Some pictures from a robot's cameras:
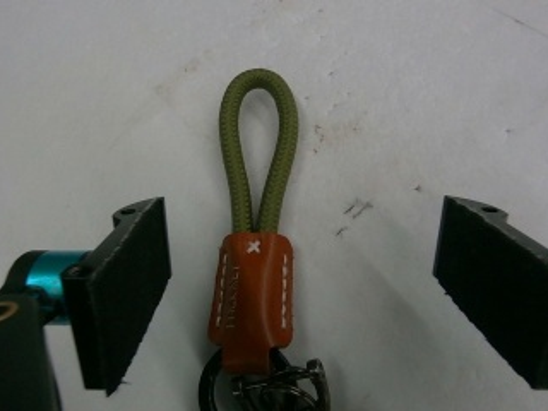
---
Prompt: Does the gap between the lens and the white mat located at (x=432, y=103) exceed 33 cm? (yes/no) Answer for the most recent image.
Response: No.

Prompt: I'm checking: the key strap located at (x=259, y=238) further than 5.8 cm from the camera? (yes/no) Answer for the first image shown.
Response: Yes.

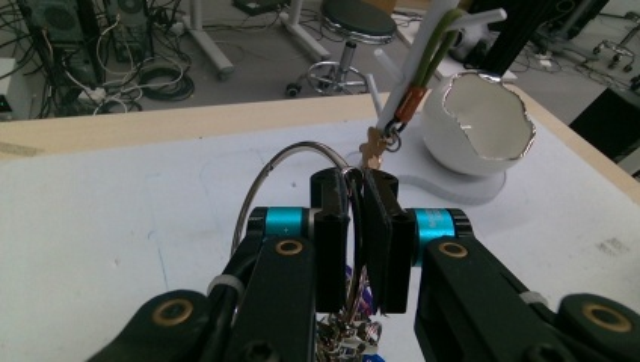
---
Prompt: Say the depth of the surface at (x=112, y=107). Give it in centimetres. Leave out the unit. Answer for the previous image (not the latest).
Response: 16.1

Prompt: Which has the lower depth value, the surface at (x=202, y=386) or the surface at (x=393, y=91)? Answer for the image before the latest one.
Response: surface at (x=202, y=386)

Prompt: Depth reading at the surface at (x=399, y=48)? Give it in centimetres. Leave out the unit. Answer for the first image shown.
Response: 15.0

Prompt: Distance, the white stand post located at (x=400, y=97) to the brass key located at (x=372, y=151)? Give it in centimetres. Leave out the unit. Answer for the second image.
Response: 6.6

